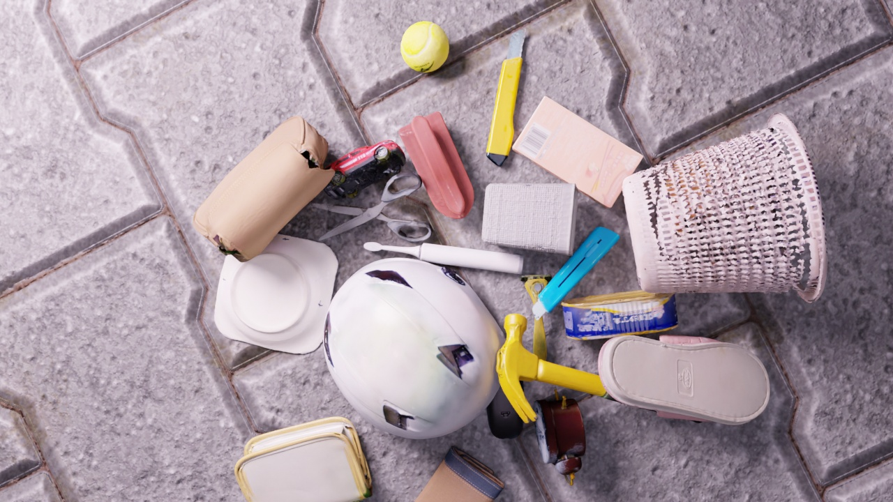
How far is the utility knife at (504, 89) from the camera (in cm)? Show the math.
Opposite edges: (521, 30), (496, 164)
Actual span across the line of sight ≈ 18.9 cm
Span in the image = √((521 - 496)² + (164 - 30)²) = 136 px
Focal length ≈ 640 px
Depth = focal length × actual span / span in the image = 640 × 18.9 / 136 = 88.9 cm
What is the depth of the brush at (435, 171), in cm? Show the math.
Opposite edges: (416, 116), (462, 218)
Actual span across the line of sight ≈ 15.0 cm
Span in the image = √((462 - 416)² + (218 - 116)²) = 112 px
Depth = focal length × actual span / span in the image = 640 × 15.0 / 112 = 85.7 cm
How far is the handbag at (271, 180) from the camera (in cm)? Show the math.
Opposite edges: (321, 135), (213, 244)
Actual span across the line of sight ≈ 20.1 cm
Span in the image = √((321 - 213)² + (244 - 135)²) = 153 px
Depth = focal length × actual span / span in the image = 640 × 20.1 / 153 = 84.1 cm
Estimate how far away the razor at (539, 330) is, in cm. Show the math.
Opposite edges: (541, 274), (537, 356)
Actual span across the line of sight ≈ 11.2 cm
Span in the image = √((541 - 537)² + (356 - 274)²) = 82 px
Depth = focal length × actual span / span in the image = 640 × 11.2 / 82 = 87.4 cm
